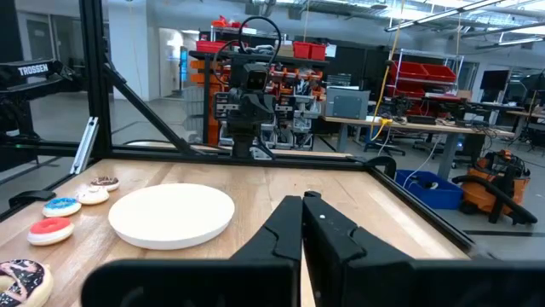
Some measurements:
### distance from fingertips to the white plate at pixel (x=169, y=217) (centimeters)? No need to be exact. Answer in JSON.
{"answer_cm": 39}

### how far should the hand go to the side and up or down to be in front of the mini red donut at pixel (x=52, y=229)
(Unit: centimeters) No need to be exact. Answer in JSON. Count right and down as positive.
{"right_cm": -31, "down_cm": 17}

### What's the approach-axis offset to the mini red donut at pixel (x=52, y=229) from the fingertips (centimeters)? No need to be exact. Answer in JSON.
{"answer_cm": 21}

